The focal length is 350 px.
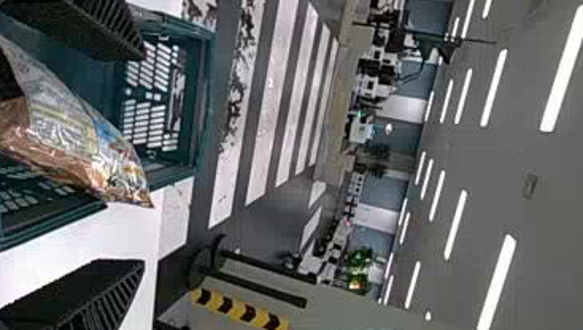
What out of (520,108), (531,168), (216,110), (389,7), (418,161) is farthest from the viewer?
(418,161)

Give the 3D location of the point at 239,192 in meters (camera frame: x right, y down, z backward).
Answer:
(-0.492, 0.258, -3.199)

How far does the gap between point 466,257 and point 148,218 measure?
550.0 centimetres

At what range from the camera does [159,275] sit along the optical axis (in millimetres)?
2188

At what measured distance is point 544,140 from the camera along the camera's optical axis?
3.633 meters

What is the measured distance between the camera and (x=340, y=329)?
2.639 meters

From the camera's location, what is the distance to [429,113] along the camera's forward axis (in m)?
13.392

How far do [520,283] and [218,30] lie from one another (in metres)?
3.570

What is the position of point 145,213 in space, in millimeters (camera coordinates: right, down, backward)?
(-284, 94, -656)

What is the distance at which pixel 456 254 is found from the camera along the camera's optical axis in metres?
5.715

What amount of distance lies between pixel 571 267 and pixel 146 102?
3330 millimetres

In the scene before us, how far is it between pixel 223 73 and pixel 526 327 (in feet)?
11.002

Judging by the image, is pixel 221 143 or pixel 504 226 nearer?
pixel 221 143

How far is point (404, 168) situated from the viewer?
14585 millimetres

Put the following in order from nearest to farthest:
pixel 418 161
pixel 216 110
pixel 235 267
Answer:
pixel 216 110 < pixel 235 267 < pixel 418 161

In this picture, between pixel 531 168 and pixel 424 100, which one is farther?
pixel 424 100

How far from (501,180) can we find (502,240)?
0.876 m

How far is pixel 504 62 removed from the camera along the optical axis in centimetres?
557.7

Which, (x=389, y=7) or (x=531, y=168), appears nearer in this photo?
(x=531, y=168)

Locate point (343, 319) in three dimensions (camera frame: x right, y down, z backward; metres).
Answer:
(0.413, 1.232, -2.768)

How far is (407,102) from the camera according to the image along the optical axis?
14.476 metres

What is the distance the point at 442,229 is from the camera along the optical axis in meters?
7.099

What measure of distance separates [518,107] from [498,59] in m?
1.728
